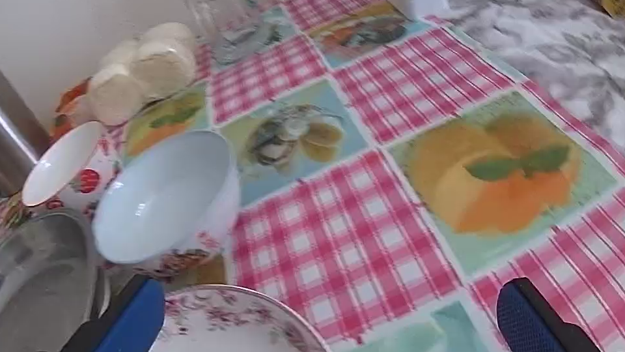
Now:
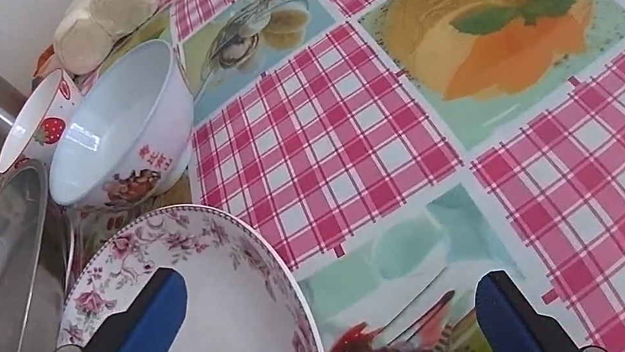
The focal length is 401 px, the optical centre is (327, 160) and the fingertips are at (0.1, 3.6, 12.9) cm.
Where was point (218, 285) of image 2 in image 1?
out of view
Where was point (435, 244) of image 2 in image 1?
[436, 343]
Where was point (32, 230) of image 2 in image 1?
[58, 270]
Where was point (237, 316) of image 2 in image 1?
out of view
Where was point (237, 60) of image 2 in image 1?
[275, 160]
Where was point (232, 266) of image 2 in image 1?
[269, 341]
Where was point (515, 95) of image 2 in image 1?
[508, 235]
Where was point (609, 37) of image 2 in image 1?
[588, 193]
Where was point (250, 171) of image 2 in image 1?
[285, 264]
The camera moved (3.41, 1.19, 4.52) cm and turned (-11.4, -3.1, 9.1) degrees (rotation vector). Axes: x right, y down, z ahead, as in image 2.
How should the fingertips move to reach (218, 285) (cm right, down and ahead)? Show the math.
Same point in image 1: out of view, so can't triangulate
Depth ~ 16.9 cm
Right of the camera ~ -4.9 cm
Down from the camera ~ 5.6 cm
From the fingertips = (right, down, depth) - fingertips = (-4.9, 5.6, 16.9) - (0.1, 3.6, 12.9) = (-5.0, 2.0, 4.0) cm
Would the fingertips close on that exact spot? no
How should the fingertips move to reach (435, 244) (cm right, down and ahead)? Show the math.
Same point in image 1: (436, 343)
Lens distortion: too large to triangulate
Depth ~ 14.3 cm
Right of the camera ~ 4.0 cm
Down from the camera ~ 3.1 cm
From the fingertips = (right, down, depth) - fingertips = (4.0, 3.1, 14.3) - (0.1, 3.6, 12.9) = (3.9, -0.5, 1.4) cm
Would the fingertips close on that exact spot? maybe
